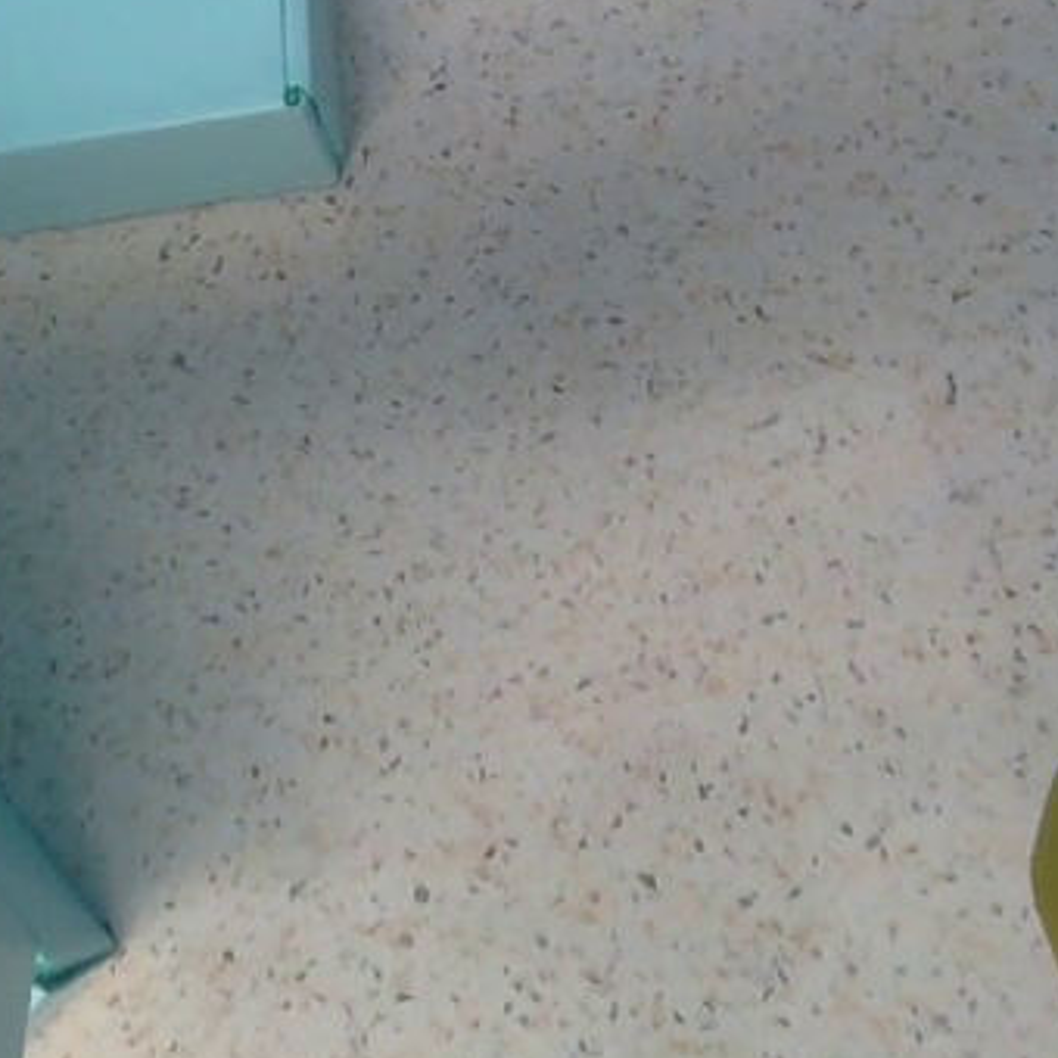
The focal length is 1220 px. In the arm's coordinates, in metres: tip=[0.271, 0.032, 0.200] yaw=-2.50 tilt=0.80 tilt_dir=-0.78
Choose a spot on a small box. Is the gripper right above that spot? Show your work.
Small box: pixel (63, 20)
Where the gripper would land: (557, 794)
Offset right in the image ≈ -0.114 m
Offset up in the image ≈ 0.187 m
Image right, in the arm's axes = (cos(yaw), sin(yaw)) = (cos(-2.50), sin(-2.50)) = (-0.801, -0.598)
Image up, in the arm's axes = (-sin(yaw), cos(yaw)) = (0.598, -0.801)
Move = offset right * image right + offset up * image up = -0.114 * (-0.801, -0.598) + 0.187 * (0.598, -0.801) = (0.203, -0.082) m
Target = tip + move = (0.271, 0.032) + (0.203, -0.082) = (0.474, -0.050) m
Length of the move = sqrt(0.203^2 + (-0.082)^2) = 0.219 m
Lined up (within 0.02 m)? 0.219 >= 0.02, so no
